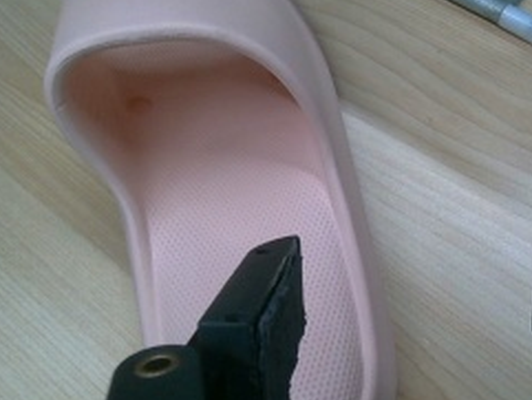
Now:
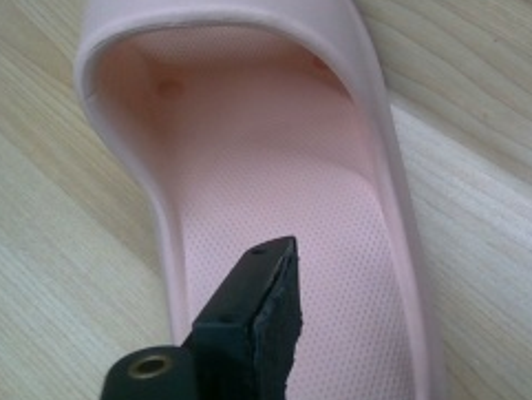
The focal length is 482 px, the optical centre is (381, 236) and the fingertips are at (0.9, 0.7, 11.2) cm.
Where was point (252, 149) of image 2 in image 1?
[214, 155]
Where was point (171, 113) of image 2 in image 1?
[137, 125]
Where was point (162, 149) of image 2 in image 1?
[130, 157]
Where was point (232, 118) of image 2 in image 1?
[195, 128]
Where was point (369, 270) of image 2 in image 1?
[319, 259]
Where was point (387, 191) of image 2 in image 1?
[335, 187]
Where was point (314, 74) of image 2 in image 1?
[265, 84]
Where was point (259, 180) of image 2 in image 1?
[220, 183]
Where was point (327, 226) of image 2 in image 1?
[281, 220]
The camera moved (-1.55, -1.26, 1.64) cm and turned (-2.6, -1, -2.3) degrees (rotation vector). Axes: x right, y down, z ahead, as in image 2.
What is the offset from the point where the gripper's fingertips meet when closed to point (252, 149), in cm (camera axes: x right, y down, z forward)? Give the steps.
Match in image 1: (214, 155)
Lens distortion: small
With the camera's turn undone = (214, 155) rotated by (2.6, 1, 2.3) degrees = (226, 126)
Disparity in x = 226 - 252 = -26 px
Pixels from centre = 226 - 381 = -155 px
Depth = (focal length × move right - pixels from centre × move ahead) / disparity = (482 × (-1.55) - (-155) × 1.64) / (-26) = (-747.1 - (-254.2)) / (-26) = -492.9 / (-26) = 19.0 cm
Right of the camera = (x - centre x) × depth / focal length = (252 - 381) × 19.0 / 482 = -5.1 cm
Down from the camera = (y - centre y) × depth / focal length = (149 - 236) × 19.0 / 482 = -3.4 cm
From the fingertips = (right, down, depth) - fingertips = (-5.1, -3.4, 19.0) - (0.9, 0.7, 11.2) = (-6.0, -4.1, 7.8) cm
Is that point where the fingertips would close? no
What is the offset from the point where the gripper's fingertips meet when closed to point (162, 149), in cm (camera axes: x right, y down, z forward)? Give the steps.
Match in image 1: (130, 157)
Lens distortion: small
With the camera's turn undone = (130, 157) rotated by (2.6, 1, 2.3) degrees = (142, 125)
Disparity in y = 125 - 149 = -24 px
Pixels from centre = 125 - 236 = -111 px
Depth = (focal length × move down - pixels from centre × move ahead) / disparity = (482 × (-1.26) - (-111) × 1.64) / (-24) = (-607.32 - (-182.04)) / (-24) = -425.28 / (-24) = 17.7 cm
Right of the camera = (x - centre x) × depth / focal length = (162 - 381) × 17.7 / 482 = -8.0 cm
Down from the camera = (y - centre y) × depth / focal length = (149 - 236) × 17.7 / 482 = -3.2 cm
From the fingertips = (right, down, depth) - fingertips = (-8.0, -3.2, 17.7) - (0.9, 0.7, 11.2) = (-8.9, -3.9, 6.5) cm
Is that point where the fingertips would close? no
